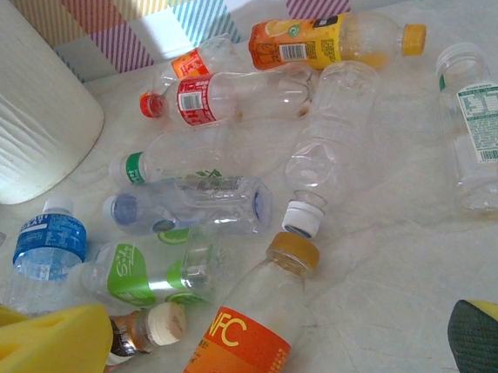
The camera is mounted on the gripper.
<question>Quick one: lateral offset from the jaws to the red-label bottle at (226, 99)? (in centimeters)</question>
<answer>Left: 5.8 cm</answer>
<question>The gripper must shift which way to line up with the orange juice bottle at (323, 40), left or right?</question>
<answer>Right</answer>
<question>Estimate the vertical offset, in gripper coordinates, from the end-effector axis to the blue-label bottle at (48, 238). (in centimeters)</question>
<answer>Down: 12.2 cm</answer>
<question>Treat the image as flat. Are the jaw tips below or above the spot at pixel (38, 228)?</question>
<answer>Below</answer>
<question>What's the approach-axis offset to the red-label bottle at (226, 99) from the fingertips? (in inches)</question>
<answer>Roughly 13.1 in</answer>
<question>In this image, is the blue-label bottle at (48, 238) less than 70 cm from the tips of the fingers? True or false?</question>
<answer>True</answer>
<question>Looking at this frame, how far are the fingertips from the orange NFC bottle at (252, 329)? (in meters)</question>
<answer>Roughly 0.138 m</answer>
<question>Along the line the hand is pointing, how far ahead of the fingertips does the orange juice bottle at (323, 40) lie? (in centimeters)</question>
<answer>Roughly 34.5 cm</answer>
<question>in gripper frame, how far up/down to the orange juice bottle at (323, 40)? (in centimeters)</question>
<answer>Up: 5.6 cm</answer>
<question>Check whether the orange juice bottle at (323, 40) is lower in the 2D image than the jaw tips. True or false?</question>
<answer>False</answer>
